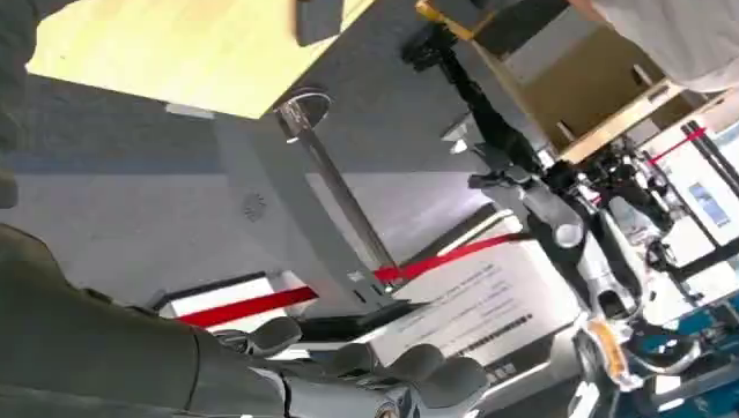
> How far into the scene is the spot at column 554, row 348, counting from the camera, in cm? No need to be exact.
728 centimetres
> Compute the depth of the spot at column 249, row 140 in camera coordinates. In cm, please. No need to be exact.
156 centimetres
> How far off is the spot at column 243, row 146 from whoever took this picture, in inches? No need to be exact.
62 inches
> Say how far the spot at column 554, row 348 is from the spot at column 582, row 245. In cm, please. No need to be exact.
617 centimetres
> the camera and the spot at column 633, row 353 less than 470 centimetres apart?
yes
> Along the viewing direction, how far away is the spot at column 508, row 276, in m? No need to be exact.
7.60 metres
